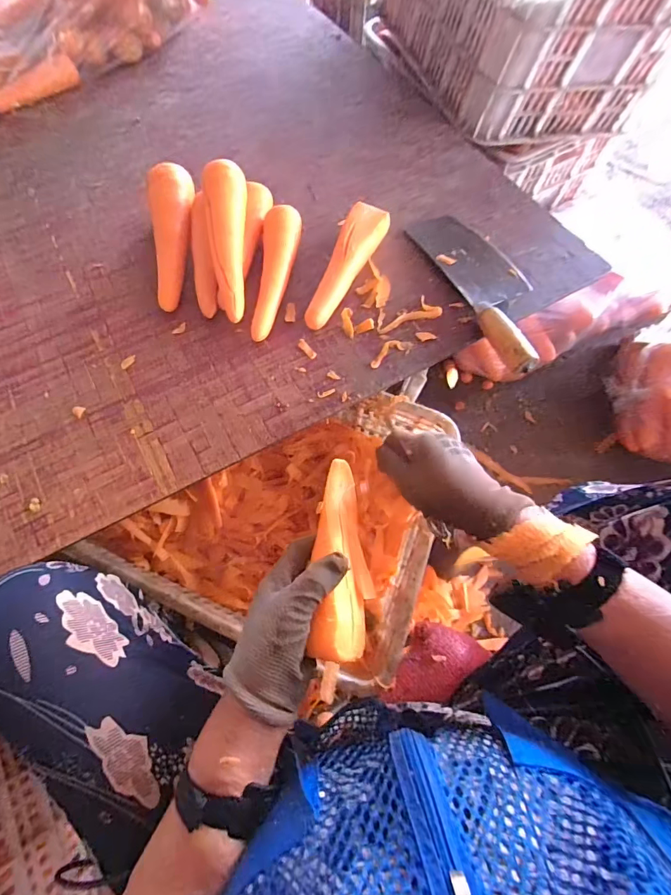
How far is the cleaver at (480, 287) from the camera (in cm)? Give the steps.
Edge pixels: (430, 219), (539, 366)
Real span ≈ 23.2 cm
Span in the image = √((539 − 430)² + (366 − 219)²) = 183 px
Focal length ≈ 410 px
Distance = focal length × real span / span in the image = 410 × 23.2 / 183 = 52.0 cm
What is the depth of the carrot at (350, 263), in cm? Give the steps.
Edge pixels: (378, 207), (306, 325)
Real span ≈ 17.7 cm
Span in the image = √((378 − 306)² + (325 − 207)²) = 138 px
Distance = focal length × real span / span in the image = 410 × 17.7 / 138 = 52.6 cm
